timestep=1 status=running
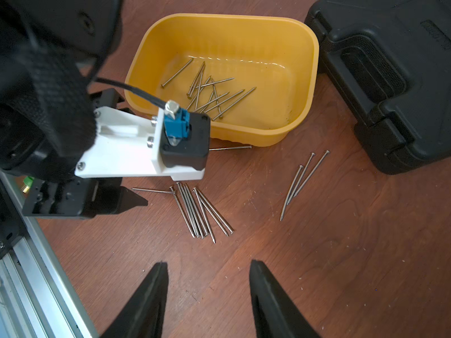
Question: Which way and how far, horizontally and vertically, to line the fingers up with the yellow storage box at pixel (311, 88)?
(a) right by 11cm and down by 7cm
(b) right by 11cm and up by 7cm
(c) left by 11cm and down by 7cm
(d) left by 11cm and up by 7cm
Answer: (b) right by 11cm and up by 7cm

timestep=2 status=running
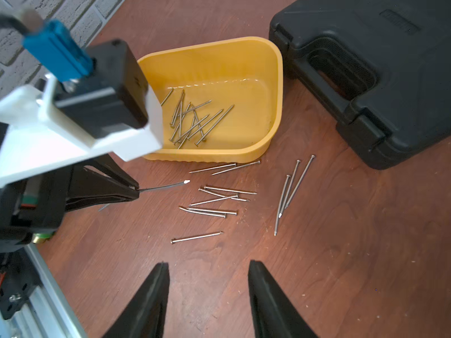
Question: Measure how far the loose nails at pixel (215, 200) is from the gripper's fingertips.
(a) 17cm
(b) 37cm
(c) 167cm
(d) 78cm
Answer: (a) 17cm

